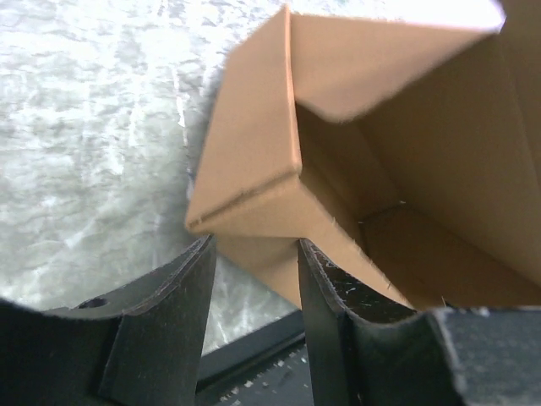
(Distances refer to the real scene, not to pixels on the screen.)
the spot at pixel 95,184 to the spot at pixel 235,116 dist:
0.095 meters
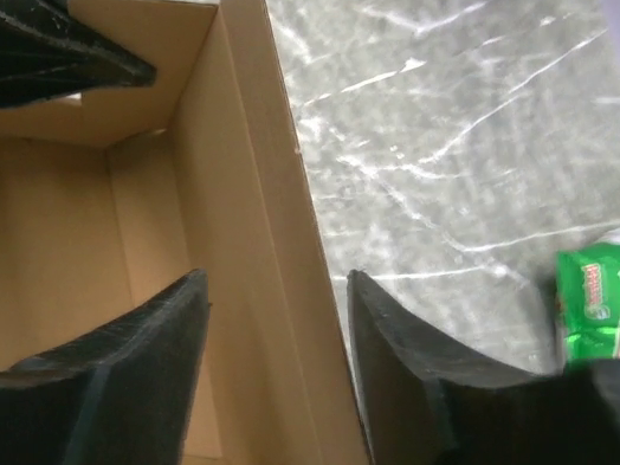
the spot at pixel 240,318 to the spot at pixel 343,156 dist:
0.236 meters
